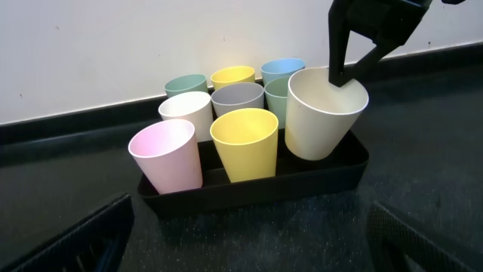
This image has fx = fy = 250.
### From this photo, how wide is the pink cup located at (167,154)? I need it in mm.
70 millimetres

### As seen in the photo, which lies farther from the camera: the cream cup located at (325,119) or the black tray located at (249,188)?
The black tray

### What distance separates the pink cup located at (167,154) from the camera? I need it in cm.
25.5 centimetres

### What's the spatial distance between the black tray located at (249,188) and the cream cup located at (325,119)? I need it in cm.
11.0 centimetres

